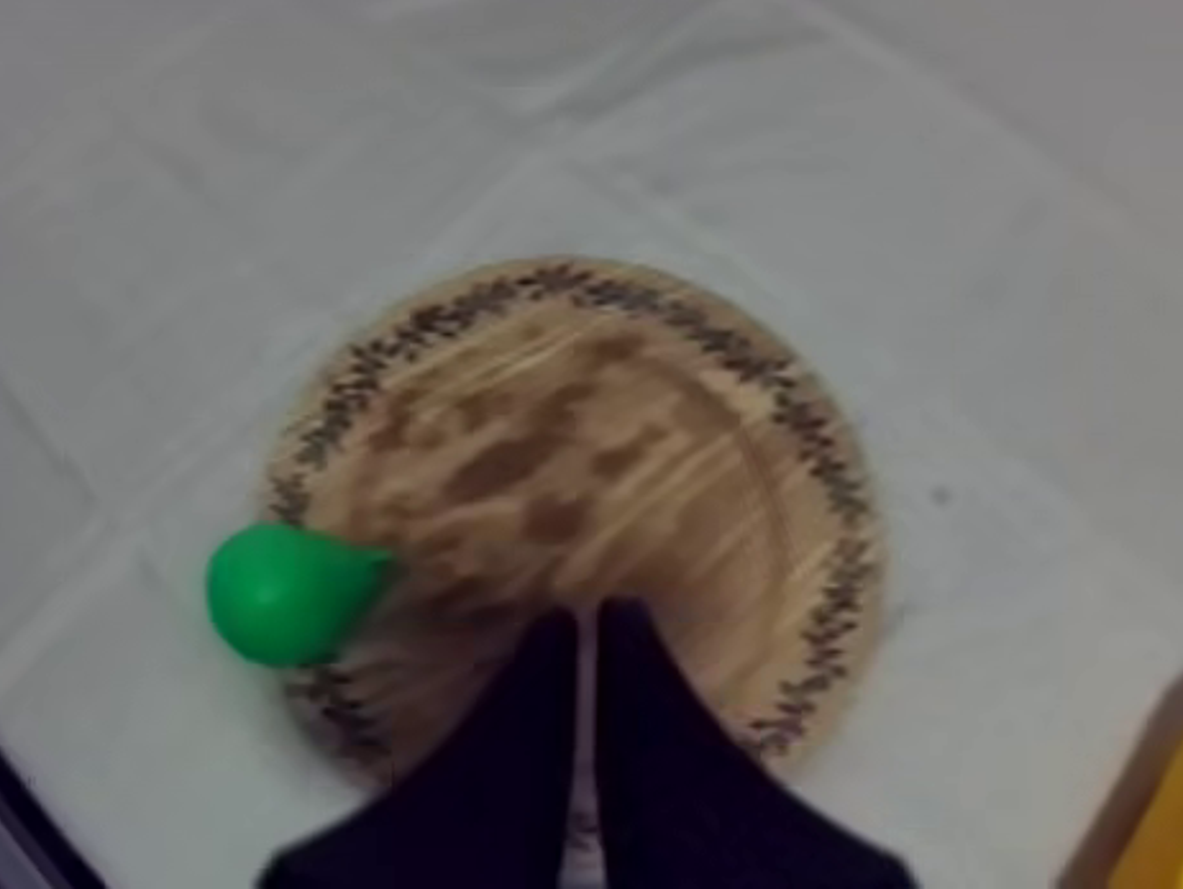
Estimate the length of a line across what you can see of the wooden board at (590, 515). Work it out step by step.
Actual size ≈ 28.0 cm
Opposite edges: (309, 525), (872, 506)
Size in the image = √((872 - 309)² + (525 - 506)²) = 563 px
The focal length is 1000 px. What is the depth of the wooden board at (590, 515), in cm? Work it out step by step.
Depth = focal length · actual size / size in the image = 1000 · 28.0 / 563 = 49.7 cm
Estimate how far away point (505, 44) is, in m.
0.591
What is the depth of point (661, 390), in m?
0.510
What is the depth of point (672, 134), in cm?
57.3
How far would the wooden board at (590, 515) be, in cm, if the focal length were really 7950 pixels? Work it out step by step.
Depth = focal length · actual size / size in the image = 7950 · 28.0 / 563 = 395.4 cm
